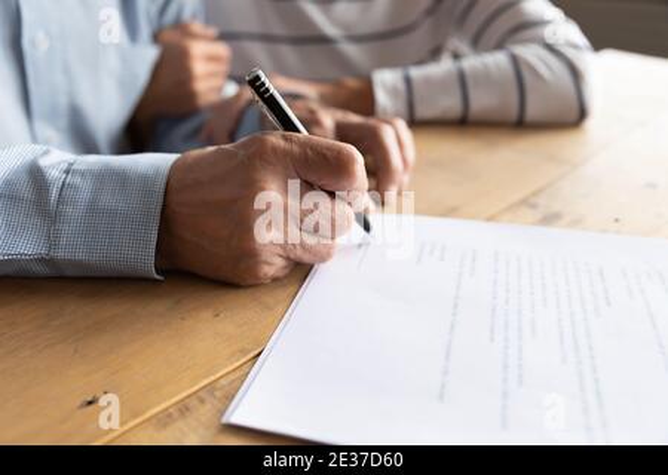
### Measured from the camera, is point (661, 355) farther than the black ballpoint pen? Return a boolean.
False

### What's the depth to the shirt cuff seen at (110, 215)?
56.8 centimetres

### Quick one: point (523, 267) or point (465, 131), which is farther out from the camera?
Point (465, 131)

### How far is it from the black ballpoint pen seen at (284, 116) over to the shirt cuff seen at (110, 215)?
11.4 centimetres

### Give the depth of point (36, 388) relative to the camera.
48.7 centimetres

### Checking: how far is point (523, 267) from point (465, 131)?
25.9 centimetres

